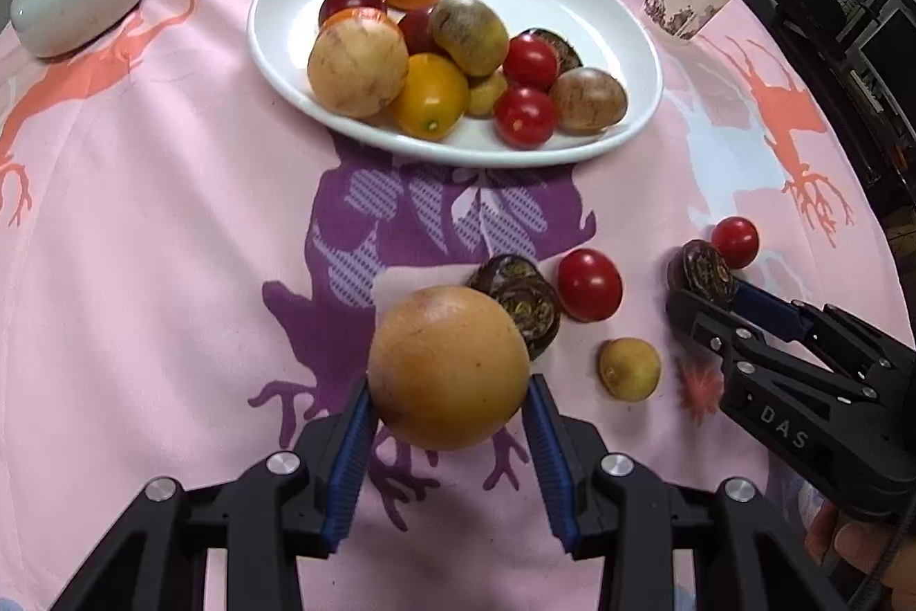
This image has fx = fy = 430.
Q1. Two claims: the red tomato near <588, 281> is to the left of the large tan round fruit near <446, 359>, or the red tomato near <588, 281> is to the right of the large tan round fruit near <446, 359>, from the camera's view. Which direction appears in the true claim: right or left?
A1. right

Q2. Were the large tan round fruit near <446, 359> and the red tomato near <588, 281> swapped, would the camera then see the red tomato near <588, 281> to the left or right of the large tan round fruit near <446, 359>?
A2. left

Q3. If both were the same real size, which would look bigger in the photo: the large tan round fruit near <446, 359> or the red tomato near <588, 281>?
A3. the large tan round fruit

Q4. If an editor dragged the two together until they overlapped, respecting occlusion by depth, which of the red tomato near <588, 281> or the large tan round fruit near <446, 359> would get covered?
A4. the red tomato

